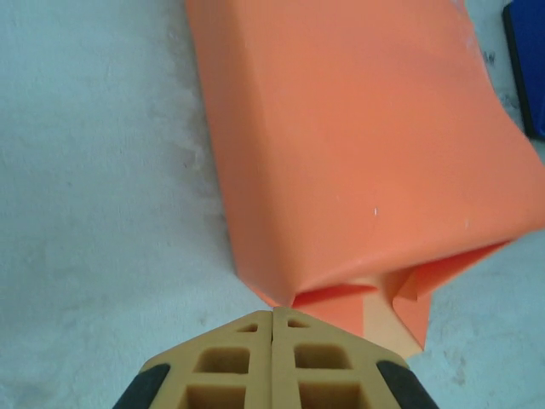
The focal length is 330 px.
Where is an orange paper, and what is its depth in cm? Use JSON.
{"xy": [377, 169], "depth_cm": 13.3}
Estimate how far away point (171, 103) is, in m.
0.187
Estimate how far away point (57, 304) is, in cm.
14.6
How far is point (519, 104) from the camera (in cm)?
32.2
